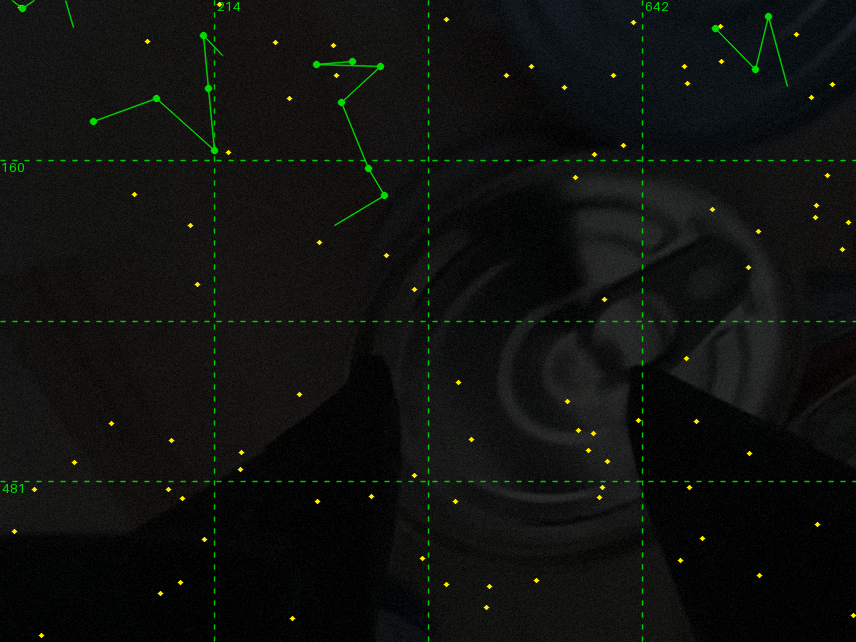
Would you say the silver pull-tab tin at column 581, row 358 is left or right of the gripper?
Right

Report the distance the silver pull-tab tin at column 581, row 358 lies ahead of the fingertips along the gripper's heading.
1.3 centimeters

